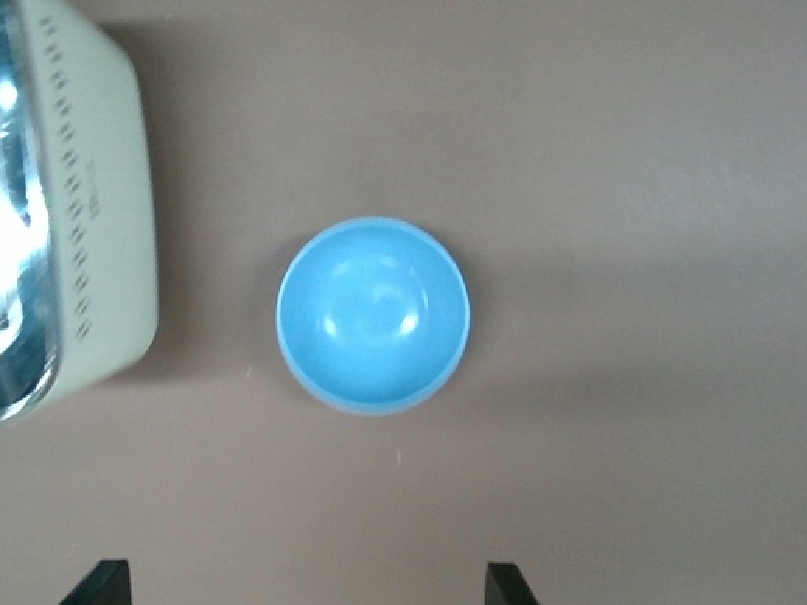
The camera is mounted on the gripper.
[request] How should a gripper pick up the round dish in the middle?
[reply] Close gently on its rim with one finger inside and one outside, keeping it level so it doesn't tip.
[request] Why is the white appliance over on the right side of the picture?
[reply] It's actually on the left side of the picture, partly cut off by the edge.
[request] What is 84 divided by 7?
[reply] 12
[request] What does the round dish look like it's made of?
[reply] It looks like smooth, shiny plastic, though it could be a glazed material.
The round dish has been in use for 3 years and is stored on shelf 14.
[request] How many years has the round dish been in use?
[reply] 3 years
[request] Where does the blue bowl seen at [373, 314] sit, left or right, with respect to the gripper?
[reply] right
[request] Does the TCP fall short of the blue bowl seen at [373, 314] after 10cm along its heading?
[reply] Yep.
